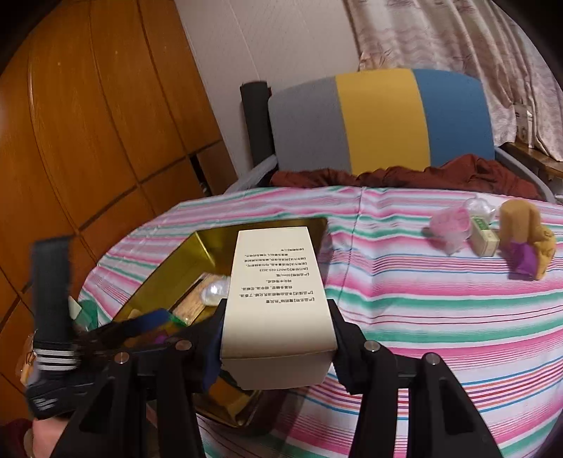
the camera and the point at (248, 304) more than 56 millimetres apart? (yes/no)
Yes
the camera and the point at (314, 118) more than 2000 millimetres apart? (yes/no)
No
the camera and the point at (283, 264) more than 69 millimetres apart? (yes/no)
Yes
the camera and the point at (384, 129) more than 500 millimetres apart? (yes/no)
Yes
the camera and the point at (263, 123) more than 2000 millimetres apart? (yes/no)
No
